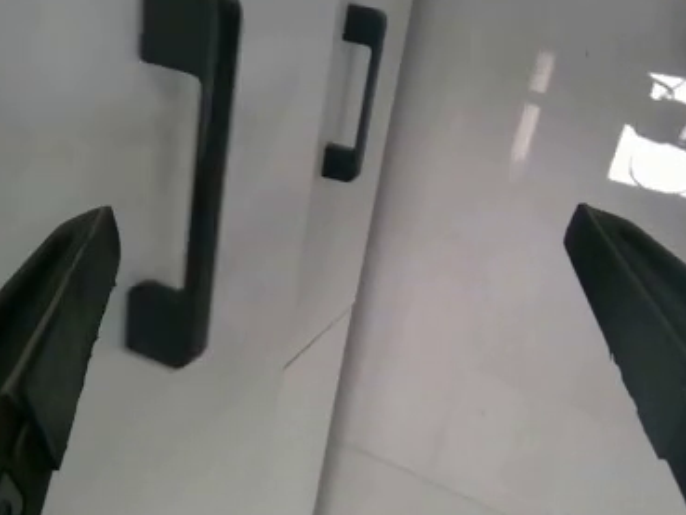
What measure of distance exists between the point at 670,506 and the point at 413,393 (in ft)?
0.78

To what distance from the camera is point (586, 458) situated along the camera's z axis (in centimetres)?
57.8

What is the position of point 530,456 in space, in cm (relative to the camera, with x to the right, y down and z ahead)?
(17.4, 18.7, 59.7)

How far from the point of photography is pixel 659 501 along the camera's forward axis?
56.0 cm

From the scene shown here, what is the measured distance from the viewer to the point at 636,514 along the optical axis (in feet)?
1.89

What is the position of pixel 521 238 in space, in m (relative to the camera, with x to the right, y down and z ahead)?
(0.147, -0.017, 0.532)

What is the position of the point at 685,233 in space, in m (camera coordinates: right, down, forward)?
(0.250, -0.018, 0.474)

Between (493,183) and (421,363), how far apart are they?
0.19 m

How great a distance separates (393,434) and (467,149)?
11.84 inches

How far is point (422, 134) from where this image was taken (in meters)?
0.53

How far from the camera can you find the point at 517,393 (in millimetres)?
582

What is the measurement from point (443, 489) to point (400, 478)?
45 millimetres

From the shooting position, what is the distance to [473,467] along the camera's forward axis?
2.037ft

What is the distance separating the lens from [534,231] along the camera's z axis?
52.5 centimetres

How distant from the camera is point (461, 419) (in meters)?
0.61

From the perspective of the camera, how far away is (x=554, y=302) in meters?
0.54
